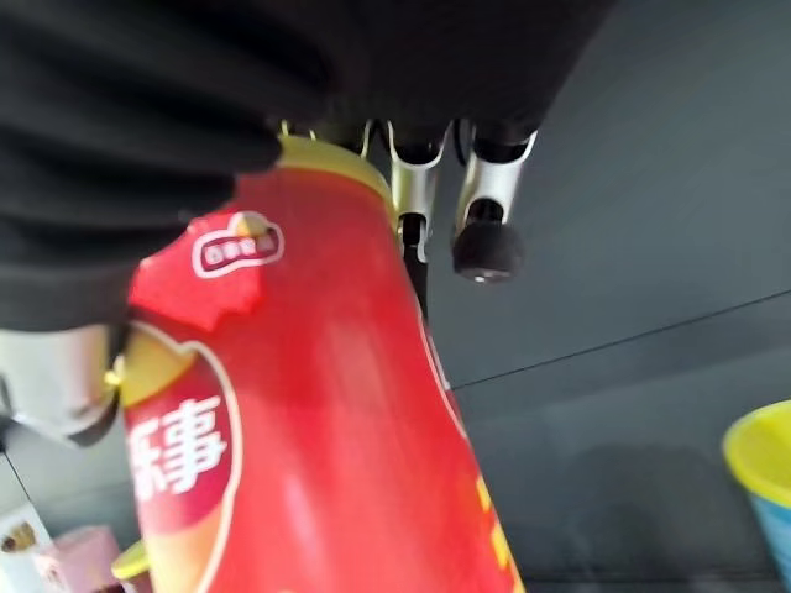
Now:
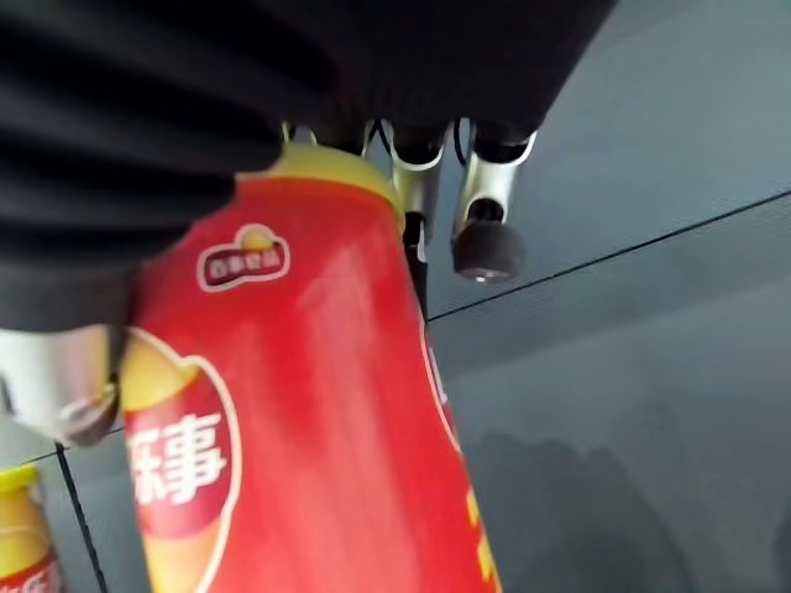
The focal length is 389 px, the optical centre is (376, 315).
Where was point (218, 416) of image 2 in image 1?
moved
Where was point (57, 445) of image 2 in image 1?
hidden
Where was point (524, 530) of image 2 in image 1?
[594, 503]
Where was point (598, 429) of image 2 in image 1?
[647, 442]
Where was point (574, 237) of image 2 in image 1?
[628, 311]
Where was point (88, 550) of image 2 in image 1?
hidden
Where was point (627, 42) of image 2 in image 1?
[672, 159]
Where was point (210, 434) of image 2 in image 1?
moved
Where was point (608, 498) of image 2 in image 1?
[654, 485]
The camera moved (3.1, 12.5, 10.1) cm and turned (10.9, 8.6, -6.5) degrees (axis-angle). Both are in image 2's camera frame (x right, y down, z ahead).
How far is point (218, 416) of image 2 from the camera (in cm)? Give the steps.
Same point in image 1: it moved, so can't triangulate
Depth by eye ≈ 6.7 cm
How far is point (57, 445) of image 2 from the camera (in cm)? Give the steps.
Same point in image 1: hidden, so can't triangulate
Depth by eye ≈ 36.7 cm
